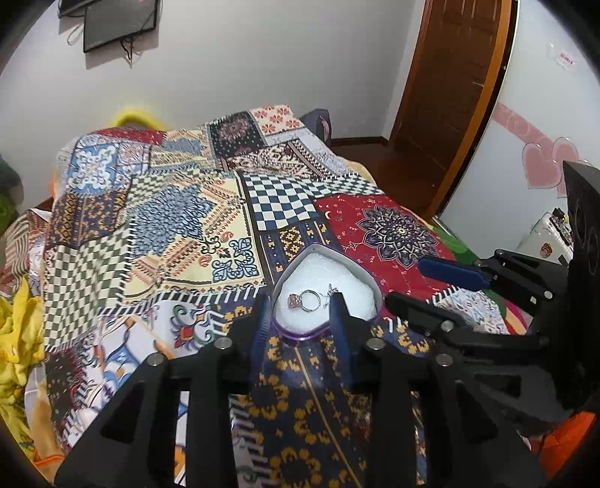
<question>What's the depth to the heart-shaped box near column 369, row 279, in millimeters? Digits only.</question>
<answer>206</answer>
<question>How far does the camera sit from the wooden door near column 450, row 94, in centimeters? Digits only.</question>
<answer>113.3</answer>
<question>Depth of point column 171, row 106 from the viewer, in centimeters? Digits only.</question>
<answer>95.1</answer>
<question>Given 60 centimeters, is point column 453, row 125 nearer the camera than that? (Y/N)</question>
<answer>N</answer>
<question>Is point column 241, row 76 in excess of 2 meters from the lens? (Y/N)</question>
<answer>N</answer>
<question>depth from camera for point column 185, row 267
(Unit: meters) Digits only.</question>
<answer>0.220</answer>
